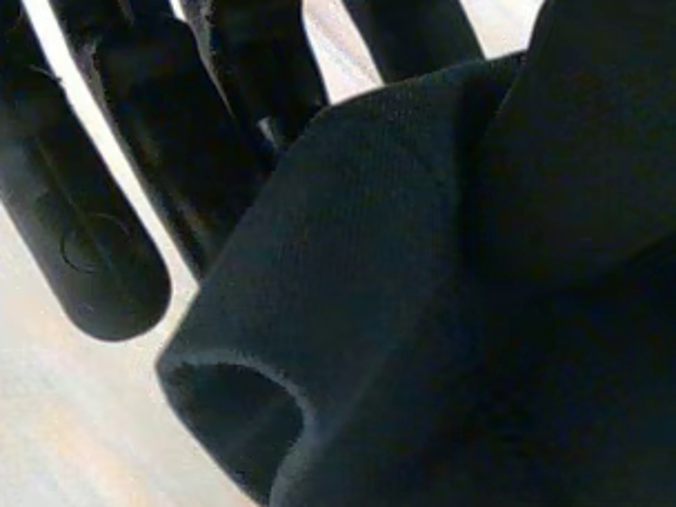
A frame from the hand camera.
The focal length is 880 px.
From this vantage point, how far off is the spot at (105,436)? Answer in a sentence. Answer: Seen from the camera, the spot at (105,436) lies at a depth of 53.2 cm.
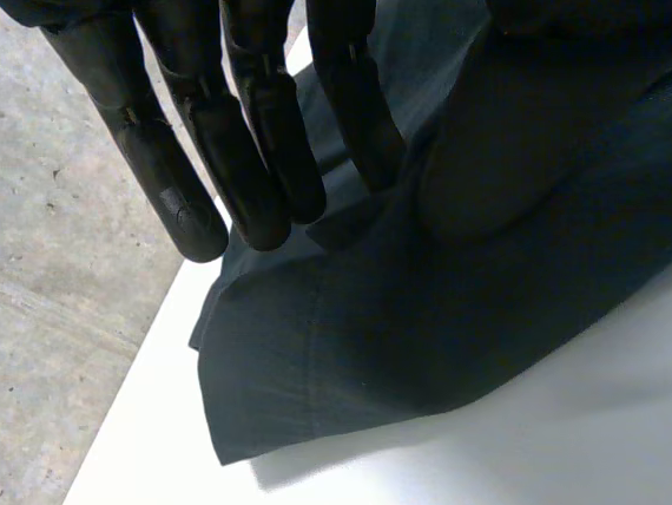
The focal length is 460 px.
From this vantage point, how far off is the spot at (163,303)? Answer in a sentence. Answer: Seen from the camera, the spot at (163,303) lies at a depth of 52.3 cm.
